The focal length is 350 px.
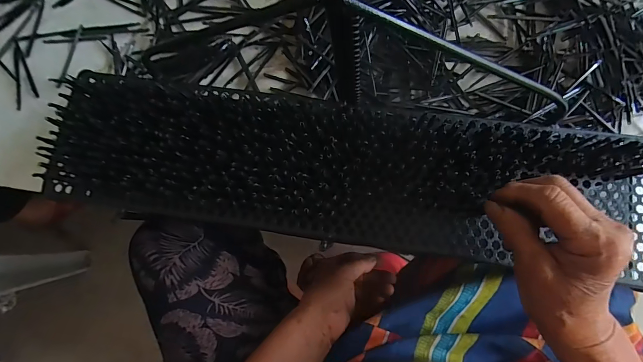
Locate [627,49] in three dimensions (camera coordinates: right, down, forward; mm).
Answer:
(365, -156, 386)

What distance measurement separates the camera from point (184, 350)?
0.382 metres

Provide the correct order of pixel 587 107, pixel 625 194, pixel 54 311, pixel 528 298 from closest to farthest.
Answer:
pixel 528 298 < pixel 625 194 < pixel 587 107 < pixel 54 311

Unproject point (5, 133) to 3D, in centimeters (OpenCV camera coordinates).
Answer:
(-42.1, -6.4, 49.2)

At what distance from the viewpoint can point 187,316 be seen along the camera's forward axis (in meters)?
0.386

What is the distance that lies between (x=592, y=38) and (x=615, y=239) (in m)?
0.316

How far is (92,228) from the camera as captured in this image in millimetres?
1052

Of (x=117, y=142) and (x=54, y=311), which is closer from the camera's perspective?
(x=117, y=142)

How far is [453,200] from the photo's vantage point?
1.077 feet

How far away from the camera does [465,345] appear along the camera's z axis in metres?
0.379

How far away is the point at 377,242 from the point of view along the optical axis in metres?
0.332

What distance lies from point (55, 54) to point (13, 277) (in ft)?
2.140

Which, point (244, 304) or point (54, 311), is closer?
point (244, 304)

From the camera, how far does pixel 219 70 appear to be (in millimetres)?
467

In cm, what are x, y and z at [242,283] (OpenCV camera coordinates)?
(-9.1, 12.1, 42.1)

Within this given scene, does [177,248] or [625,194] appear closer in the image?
[625,194]

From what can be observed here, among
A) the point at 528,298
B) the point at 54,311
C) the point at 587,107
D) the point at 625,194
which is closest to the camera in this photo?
the point at 528,298

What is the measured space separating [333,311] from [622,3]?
513 mm

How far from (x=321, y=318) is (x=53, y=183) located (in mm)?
317

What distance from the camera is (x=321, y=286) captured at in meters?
0.408

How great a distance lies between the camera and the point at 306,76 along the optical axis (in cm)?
43.0

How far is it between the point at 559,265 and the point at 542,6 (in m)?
0.367

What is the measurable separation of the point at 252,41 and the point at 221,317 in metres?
0.343
